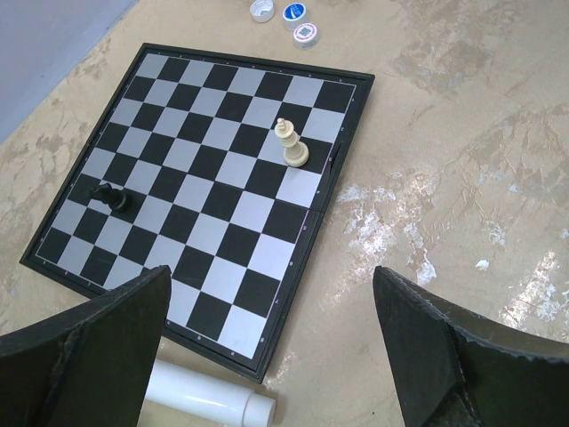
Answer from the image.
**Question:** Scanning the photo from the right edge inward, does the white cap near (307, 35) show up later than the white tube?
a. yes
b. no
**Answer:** b

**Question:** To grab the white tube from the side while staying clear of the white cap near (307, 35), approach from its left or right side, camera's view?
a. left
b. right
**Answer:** a

